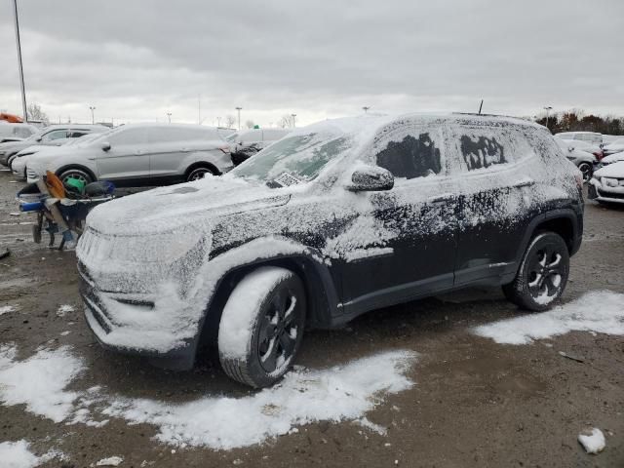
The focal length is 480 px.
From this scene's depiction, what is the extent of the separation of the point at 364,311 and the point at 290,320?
59 cm

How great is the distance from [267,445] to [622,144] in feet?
79.5

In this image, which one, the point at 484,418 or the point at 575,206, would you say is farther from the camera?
the point at 575,206

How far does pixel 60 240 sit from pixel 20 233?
1.12 meters

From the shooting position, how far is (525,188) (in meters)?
4.17

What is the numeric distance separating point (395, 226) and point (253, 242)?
1.10m

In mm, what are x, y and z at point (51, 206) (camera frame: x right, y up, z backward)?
(-3191, 340, -5906)

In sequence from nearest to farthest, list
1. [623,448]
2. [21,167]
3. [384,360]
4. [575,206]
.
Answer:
[623,448] < [384,360] < [575,206] < [21,167]

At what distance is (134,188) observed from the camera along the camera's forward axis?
9.95 m

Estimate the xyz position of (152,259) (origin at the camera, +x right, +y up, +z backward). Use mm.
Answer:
(-898, -146, -2719)

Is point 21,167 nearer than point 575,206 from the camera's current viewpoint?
No

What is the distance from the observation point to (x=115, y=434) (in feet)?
8.52

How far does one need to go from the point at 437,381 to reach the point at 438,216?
1.20 metres

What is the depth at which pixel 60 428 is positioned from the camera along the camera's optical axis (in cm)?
265

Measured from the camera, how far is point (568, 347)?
3.73 meters

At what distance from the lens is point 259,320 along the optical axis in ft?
9.25

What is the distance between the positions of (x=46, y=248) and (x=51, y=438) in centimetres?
487

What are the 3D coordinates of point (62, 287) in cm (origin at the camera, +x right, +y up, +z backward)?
(-261, -56, -505)

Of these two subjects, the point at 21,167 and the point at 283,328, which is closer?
the point at 283,328

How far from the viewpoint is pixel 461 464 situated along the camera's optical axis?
2.41 meters

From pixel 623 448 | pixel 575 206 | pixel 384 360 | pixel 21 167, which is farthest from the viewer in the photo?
pixel 21 167

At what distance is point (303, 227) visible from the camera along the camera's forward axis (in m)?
3.06

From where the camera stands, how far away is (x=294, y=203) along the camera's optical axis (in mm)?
3092
